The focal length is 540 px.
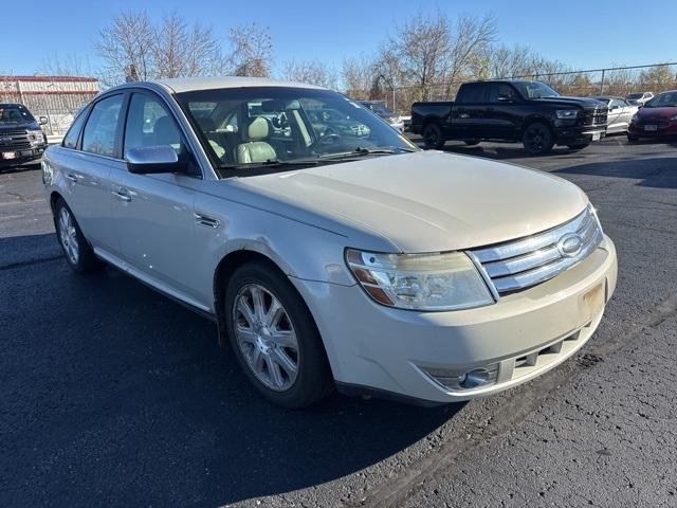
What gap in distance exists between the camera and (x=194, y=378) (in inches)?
129

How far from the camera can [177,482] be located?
2.41m

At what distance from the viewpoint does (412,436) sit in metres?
2.66

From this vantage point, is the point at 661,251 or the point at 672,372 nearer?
the point at 672,372

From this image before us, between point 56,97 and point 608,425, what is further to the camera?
point 56,97

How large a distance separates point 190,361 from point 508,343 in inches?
82.6

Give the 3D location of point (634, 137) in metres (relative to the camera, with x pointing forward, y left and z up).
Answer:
(16.41, -8.95, 3.54)

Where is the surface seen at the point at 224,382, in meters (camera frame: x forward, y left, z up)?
(3.22, 0.68, -0.76)

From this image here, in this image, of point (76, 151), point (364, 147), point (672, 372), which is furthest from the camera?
point (76, 151)

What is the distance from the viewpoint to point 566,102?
13.6 metres

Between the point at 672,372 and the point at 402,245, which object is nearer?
the point at 402,245

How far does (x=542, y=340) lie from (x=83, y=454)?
2.21 metres

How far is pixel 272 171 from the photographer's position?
125 inches

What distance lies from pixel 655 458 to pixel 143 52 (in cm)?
2612

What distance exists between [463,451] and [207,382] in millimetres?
1541

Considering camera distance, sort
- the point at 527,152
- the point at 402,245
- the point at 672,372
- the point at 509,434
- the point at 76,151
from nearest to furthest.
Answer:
the point at 402,245 → the point at 509,434 → the point at 672,372 → the point at 76,151 → the point at 527,152

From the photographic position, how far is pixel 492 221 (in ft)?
7.89

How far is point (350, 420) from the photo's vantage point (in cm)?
281

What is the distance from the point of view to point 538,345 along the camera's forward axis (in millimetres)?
2342

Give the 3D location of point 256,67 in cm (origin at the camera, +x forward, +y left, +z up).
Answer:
(2786, 421, 960)

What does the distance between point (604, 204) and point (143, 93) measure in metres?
6.35

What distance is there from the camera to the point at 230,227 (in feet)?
9.34

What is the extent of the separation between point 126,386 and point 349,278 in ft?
5.71
